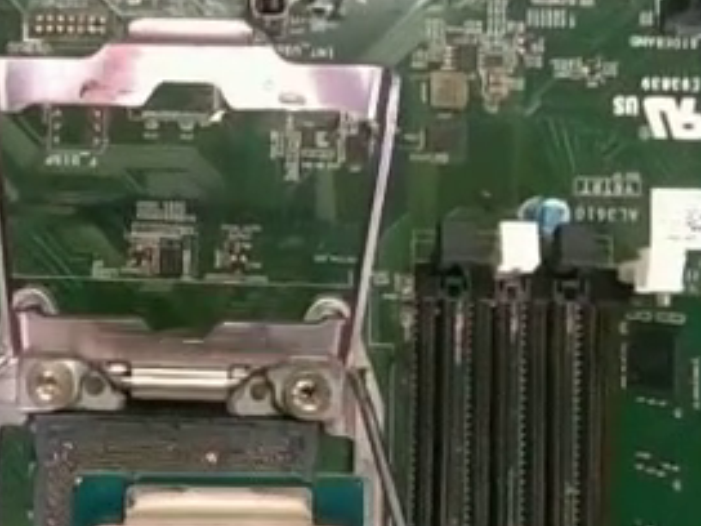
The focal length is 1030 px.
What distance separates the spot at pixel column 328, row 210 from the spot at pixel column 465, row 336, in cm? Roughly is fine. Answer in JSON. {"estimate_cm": 3}
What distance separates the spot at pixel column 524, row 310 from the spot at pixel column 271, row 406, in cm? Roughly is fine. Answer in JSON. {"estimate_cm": 5}
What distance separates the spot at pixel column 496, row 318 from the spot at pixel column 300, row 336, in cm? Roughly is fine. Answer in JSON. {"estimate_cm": 4}
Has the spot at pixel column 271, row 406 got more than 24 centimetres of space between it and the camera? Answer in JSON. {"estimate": false}
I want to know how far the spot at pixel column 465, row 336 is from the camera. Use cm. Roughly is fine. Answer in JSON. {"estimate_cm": 20}
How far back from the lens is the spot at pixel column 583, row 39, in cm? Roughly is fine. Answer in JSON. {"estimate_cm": 20}
